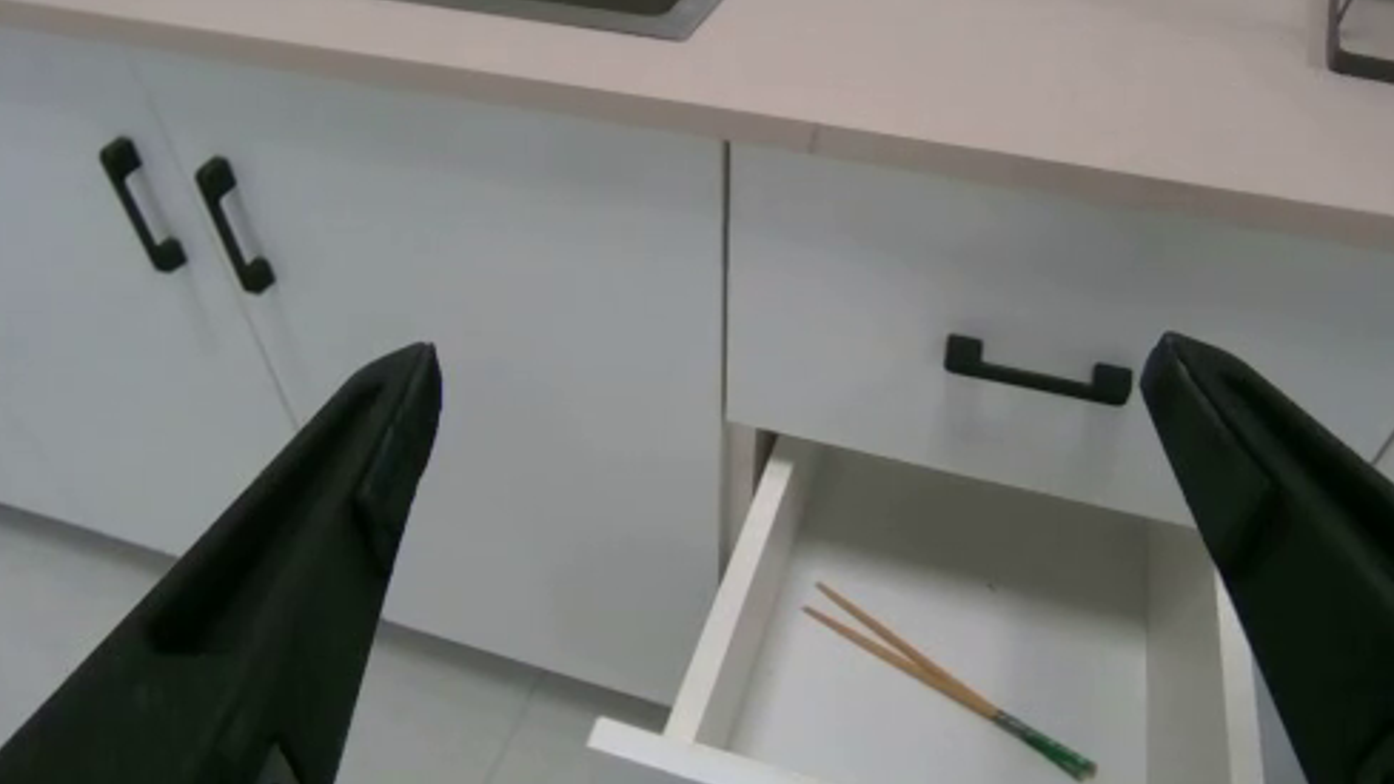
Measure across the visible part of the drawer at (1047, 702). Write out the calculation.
Real span ≈ 32.4 cm
Edges: (708, 625), (1258, 751)
Span in pixels = √((1258 − 708)² + (751 − 625)²) = 564 px
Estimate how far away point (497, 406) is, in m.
0.696
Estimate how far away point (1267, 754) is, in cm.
72.5
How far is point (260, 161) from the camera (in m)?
0.600
